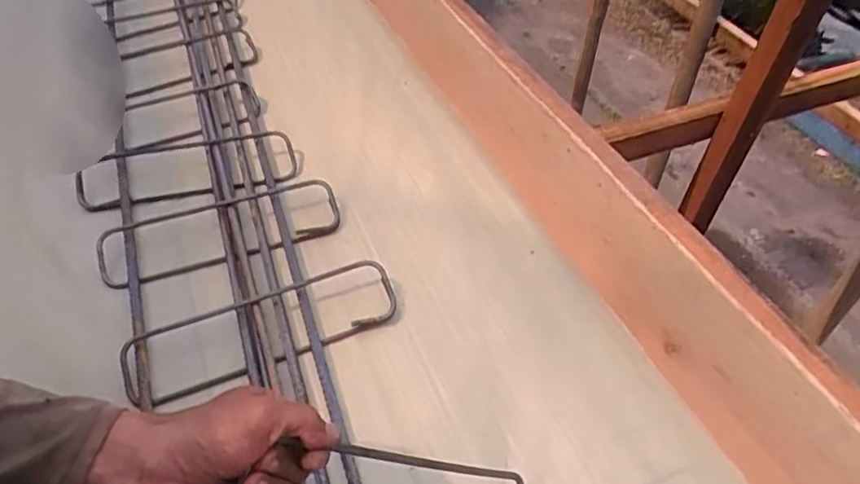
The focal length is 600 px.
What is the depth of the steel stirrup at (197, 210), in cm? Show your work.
Endpoints: (97, 265), (337, 201)
True span ≈ 32.8 cm
Apparent span = √((337 - 97)² + (265 - 201)²) = 248 px
Distance = focal length × true span / apparent span = 600 × 32.8 / 248 = 79.4 cm
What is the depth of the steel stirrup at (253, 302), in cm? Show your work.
Endpoints: (123, 378), (393, 288)
True span ≈ 32.4 cm
Apparent span = √((393 - 123)² + (378 - 288)²) = 285 px
Distance = focal length × true span / apparent span = 600 × 32.4 / 285 = 68.2 cm
